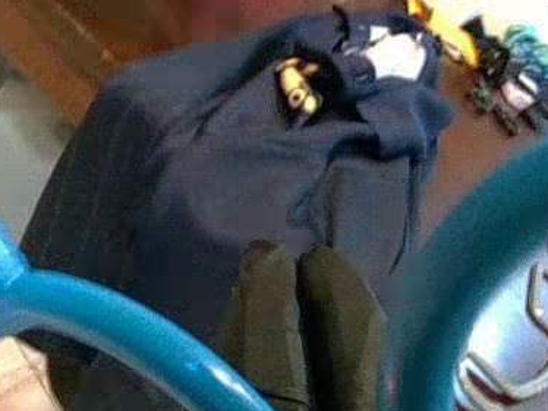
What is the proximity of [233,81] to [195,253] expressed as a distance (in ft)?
0.41

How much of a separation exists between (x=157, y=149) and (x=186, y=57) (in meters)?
0.08

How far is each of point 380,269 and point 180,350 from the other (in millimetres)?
267

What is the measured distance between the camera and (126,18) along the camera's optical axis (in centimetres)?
37.2

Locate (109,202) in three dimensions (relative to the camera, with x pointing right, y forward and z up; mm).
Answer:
(-95, 337, 2)

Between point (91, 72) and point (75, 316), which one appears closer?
point (75, 316)

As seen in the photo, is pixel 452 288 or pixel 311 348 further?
pixel 311 348

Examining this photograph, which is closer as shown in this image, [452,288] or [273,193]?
[452,288]

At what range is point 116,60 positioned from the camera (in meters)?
0.34

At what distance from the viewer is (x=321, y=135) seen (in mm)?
351

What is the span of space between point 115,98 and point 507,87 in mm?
638

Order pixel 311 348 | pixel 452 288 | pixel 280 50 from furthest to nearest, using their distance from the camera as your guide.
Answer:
1. pixel 280 50
2. pixel 311 348
3. pixel 452 288

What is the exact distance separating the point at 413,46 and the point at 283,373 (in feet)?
1.63

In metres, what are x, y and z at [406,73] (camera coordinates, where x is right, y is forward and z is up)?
(0.104, 0.476, 0.105)

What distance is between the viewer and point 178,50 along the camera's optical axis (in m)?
0.38

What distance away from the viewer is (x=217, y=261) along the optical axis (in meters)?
0.30

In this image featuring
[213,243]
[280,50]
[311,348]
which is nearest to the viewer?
[311,348]

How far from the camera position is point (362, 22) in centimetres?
54.9

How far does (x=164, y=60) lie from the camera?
347 millimetres

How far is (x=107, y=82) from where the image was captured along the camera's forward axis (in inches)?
12.86

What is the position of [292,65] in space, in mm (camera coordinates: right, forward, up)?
(12, 389, 92)

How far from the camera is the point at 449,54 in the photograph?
774 millimetres

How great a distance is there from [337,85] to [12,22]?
0.21 meters
